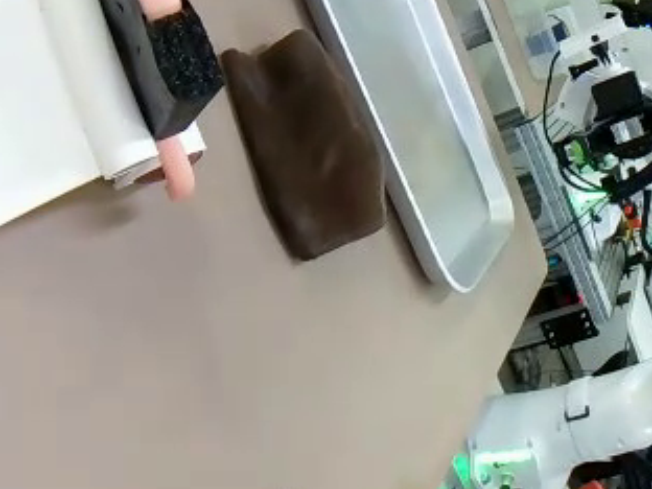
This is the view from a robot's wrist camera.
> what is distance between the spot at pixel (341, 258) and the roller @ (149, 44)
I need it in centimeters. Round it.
Roughly 35 cm
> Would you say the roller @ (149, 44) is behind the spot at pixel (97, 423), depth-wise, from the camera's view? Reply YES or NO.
NO
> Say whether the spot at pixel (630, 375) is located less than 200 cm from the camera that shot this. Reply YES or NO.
YES
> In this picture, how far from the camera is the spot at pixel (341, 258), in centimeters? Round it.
Roughly 60 cm
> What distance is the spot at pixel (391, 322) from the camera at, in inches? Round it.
Roughly 25 in
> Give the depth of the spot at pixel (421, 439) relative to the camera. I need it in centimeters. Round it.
Roughly 62 cm
